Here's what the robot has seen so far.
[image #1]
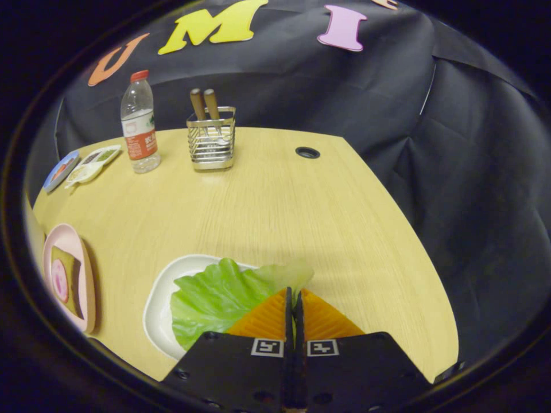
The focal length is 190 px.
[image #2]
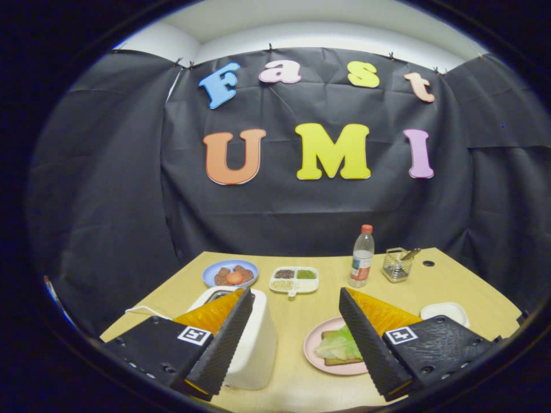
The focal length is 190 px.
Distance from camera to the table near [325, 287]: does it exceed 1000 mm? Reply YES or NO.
NO

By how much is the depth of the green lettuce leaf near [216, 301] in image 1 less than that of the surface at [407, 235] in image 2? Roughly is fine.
664 mm

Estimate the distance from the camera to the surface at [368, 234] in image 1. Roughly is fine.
about 243 mm

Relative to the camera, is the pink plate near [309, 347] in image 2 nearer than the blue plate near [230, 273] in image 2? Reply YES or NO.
YES

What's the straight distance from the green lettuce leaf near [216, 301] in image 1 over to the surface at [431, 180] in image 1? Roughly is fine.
about 733 mm

